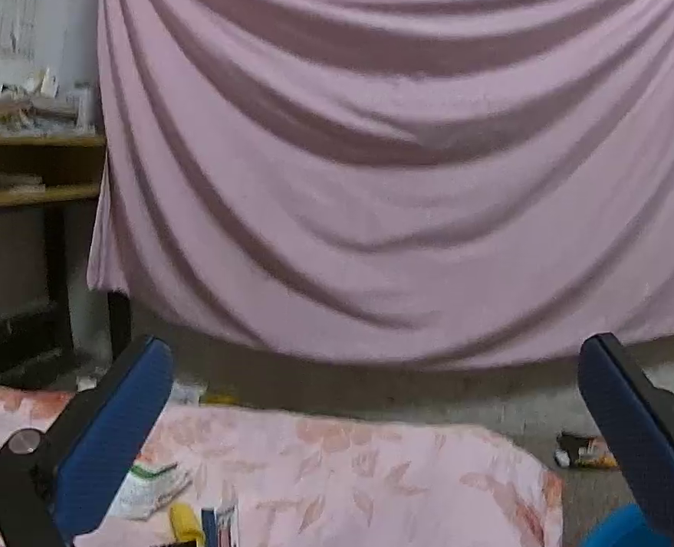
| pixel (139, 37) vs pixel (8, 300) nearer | pixel (139, 37) |
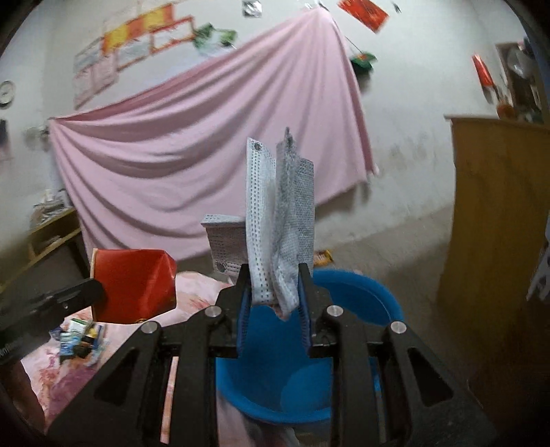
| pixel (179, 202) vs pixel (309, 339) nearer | pixel (309, 339) |
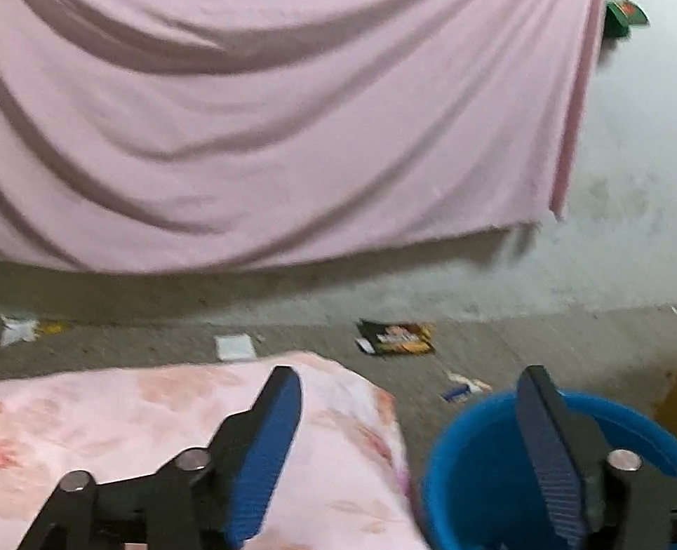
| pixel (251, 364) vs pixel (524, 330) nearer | pixel (251, 364) |
